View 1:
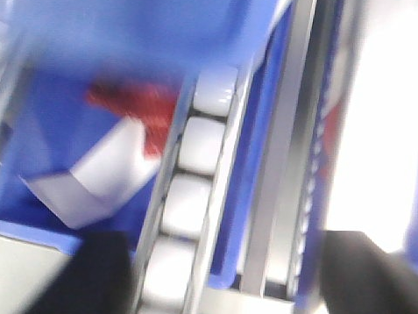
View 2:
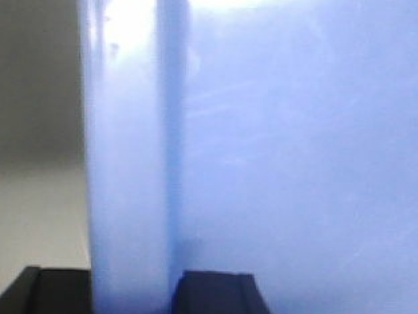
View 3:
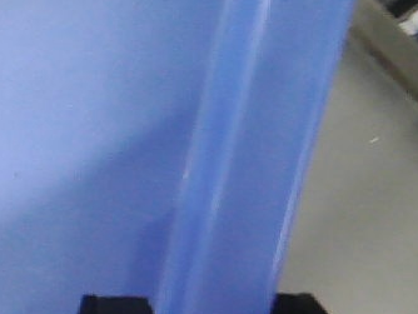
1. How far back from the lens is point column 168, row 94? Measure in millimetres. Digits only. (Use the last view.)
194
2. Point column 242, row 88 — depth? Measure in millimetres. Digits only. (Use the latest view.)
106
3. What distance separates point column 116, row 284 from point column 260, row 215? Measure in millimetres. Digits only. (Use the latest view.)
100
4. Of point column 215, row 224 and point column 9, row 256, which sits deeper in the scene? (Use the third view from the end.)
point column 9, row 256
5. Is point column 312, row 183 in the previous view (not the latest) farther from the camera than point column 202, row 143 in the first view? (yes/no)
No.
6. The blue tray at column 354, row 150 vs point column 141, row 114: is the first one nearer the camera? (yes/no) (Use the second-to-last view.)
No.
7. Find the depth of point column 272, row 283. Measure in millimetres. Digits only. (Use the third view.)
100
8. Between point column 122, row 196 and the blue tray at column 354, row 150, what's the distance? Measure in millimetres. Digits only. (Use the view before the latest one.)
57
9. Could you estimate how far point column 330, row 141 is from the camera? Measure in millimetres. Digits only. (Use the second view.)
136
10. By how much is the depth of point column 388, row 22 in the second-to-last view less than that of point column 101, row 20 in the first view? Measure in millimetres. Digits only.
60
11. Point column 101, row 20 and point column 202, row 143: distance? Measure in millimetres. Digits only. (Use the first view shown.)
95
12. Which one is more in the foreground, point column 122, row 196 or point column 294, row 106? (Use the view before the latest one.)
point column 122, row 196
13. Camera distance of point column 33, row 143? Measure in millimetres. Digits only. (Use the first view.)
646
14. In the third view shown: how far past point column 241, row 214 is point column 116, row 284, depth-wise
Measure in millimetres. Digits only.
89
